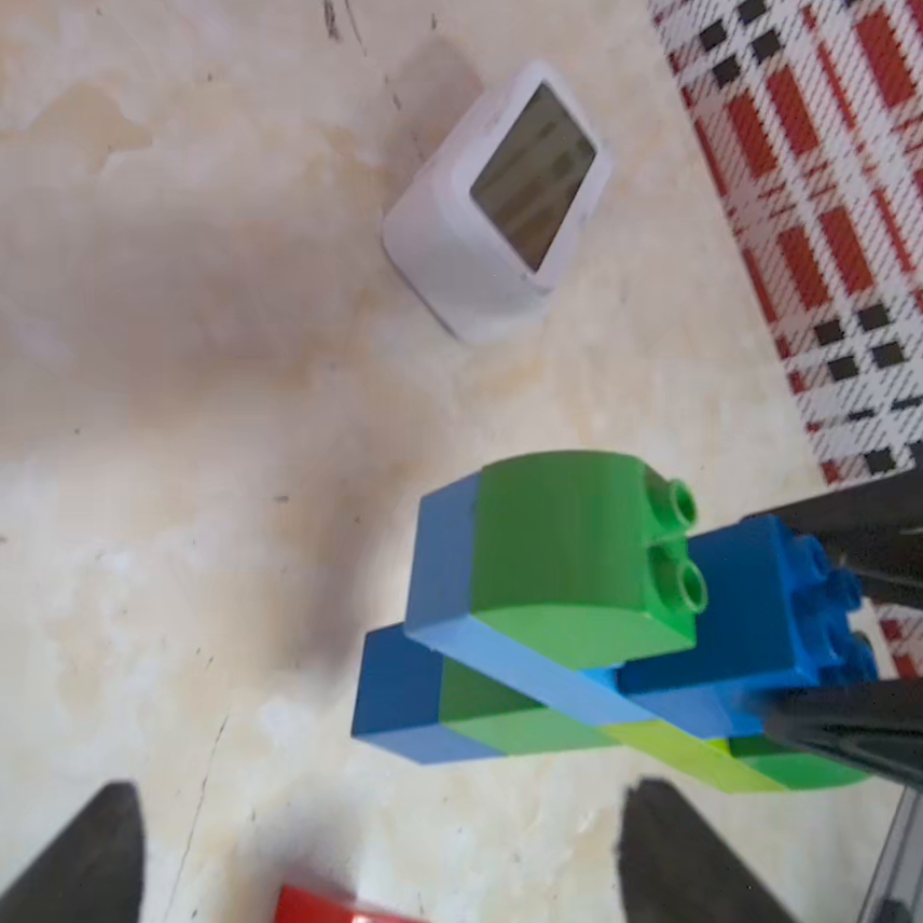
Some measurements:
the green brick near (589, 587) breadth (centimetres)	4
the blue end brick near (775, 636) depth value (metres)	0.14
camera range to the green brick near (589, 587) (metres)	0.13
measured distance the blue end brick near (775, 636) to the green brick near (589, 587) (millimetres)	42
